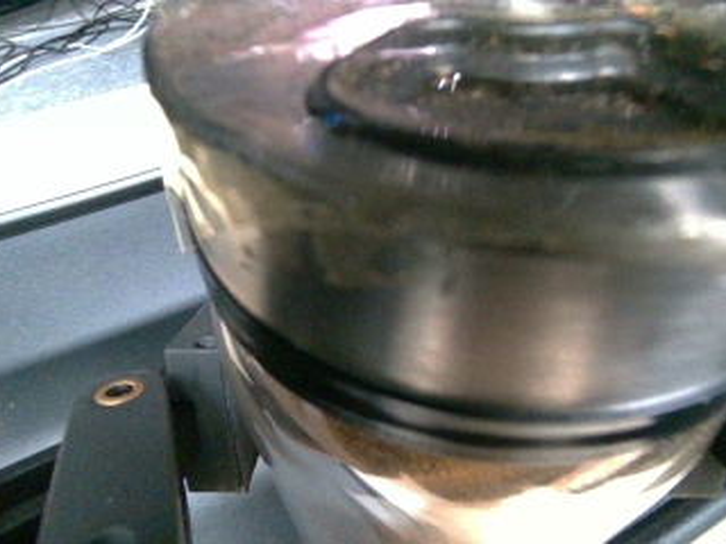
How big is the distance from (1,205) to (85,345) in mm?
98

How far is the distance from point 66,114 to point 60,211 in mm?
119

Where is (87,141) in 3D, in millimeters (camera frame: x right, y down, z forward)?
(-154, -73, 282)

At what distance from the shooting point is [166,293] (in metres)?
0.185

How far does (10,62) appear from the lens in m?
2.031

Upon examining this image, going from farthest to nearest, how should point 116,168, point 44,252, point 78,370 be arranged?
1. point 116,168
2. point 44,252
3. point 78,370

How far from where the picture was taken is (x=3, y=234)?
21.0cm

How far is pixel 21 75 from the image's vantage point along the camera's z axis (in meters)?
1.969

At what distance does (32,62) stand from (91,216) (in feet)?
7.654

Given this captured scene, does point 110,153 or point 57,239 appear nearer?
point 57,239

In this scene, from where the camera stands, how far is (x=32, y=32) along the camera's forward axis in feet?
7.108

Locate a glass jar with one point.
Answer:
(500,284)

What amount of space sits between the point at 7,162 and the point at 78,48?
2261 millimetres

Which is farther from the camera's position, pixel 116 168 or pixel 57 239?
pixel 116 168

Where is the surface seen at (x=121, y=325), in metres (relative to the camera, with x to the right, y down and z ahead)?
(-0.085, 0.019, 0.177)

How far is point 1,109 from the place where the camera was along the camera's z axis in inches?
71.66

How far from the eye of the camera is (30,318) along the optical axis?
7.14 inches

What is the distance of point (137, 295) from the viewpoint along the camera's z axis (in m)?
0.186
